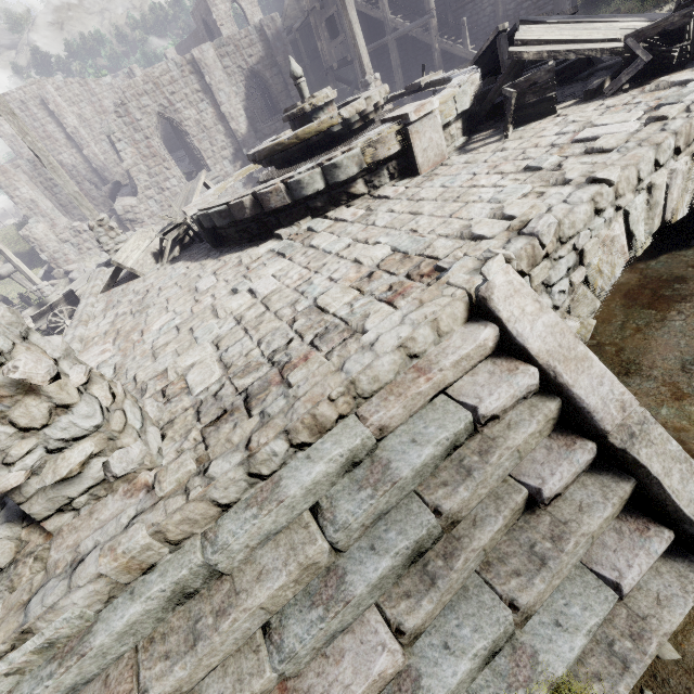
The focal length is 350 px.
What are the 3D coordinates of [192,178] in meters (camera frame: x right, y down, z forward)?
(-12.24, -13.36, 27.48)

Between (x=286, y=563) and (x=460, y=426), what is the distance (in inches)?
48.9

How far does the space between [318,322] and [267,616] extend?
2.00 meters

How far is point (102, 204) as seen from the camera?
29531 mm

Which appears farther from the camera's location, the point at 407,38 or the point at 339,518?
the point at 407,38

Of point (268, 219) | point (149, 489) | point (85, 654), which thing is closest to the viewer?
point (85, 654)

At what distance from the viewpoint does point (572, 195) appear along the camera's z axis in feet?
8.91

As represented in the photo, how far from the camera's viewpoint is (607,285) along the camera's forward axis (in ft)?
10.2

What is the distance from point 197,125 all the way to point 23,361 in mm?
26627

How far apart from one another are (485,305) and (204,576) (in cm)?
232

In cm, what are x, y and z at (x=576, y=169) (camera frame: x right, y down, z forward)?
(209, -161, 316)

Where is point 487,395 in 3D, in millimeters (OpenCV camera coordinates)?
(877, 301, 2166)

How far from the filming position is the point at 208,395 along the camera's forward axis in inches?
109

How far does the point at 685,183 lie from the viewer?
3.20 meters

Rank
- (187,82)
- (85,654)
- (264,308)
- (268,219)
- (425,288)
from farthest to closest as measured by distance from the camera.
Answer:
1. (187,82)
2. (268,219)
3. (264,308)
4. (425,288)
5. (85,654)

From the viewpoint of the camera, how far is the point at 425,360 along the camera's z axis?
2291 mm

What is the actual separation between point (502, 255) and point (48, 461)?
3.14m

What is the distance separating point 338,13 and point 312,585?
87.1ft

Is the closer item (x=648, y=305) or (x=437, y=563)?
(x=437, y=563)

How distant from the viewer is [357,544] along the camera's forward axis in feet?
6.61

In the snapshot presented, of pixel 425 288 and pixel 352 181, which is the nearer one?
pixel 425 288

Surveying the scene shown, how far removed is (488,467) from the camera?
206 centimetres

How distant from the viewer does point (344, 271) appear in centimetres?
356
